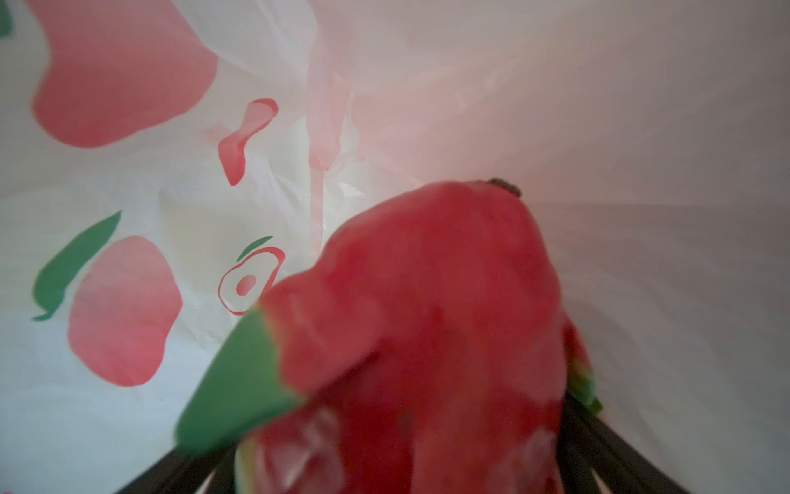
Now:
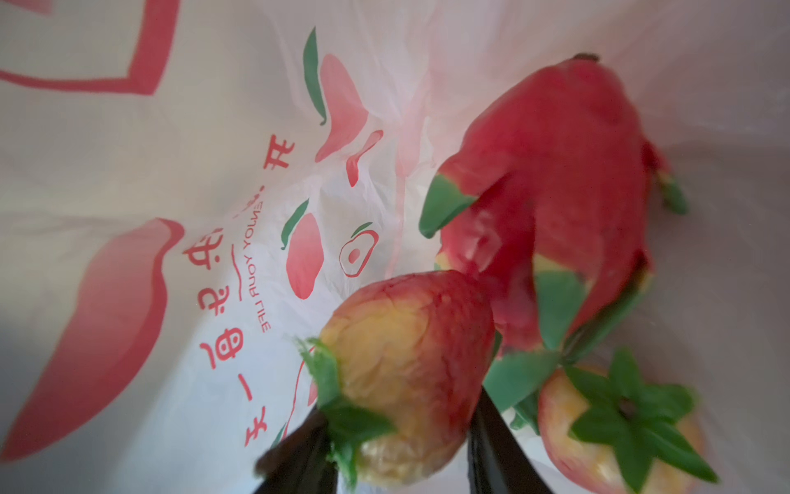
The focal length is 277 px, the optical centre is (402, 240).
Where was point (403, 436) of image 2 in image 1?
out of view
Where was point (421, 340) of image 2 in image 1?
out of view
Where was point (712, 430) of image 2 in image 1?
out of view
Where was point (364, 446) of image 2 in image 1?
moved
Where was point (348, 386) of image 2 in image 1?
moved
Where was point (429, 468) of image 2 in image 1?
out of view
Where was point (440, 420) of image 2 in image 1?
moved
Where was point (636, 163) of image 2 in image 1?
moved
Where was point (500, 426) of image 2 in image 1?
on the gripper
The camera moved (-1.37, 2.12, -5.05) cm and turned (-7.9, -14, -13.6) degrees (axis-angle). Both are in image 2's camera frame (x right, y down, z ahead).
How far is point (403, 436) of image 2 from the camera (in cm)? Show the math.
Match in image 1: out of view, so can't triangulate
Estimated depth ≈ 7.4 cm
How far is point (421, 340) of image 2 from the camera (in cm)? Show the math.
Match in image 1: out of view, so can't triangulate
Estimated depth ≈ 8.0 cm
